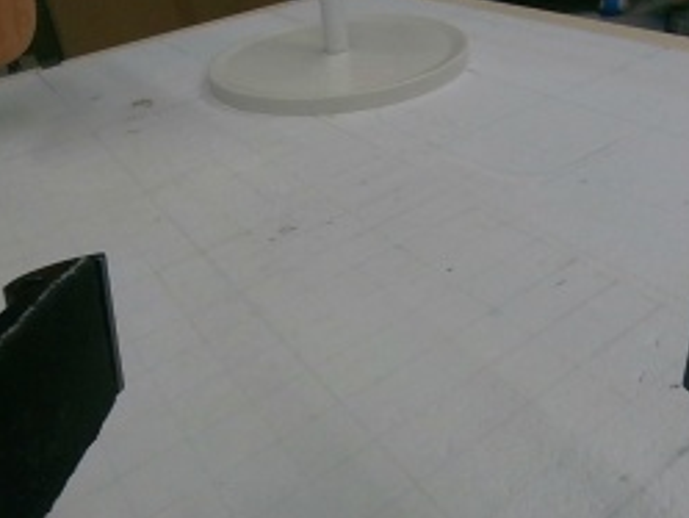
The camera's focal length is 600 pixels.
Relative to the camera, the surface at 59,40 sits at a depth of 183 centimeters.
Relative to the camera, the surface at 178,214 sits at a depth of 32 centimeters.
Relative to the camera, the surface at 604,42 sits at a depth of 47 centimeters.
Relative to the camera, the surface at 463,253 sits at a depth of 26 centimeters.
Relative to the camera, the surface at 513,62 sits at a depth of 45 centimeters.
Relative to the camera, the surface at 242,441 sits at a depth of 19 centimeters.
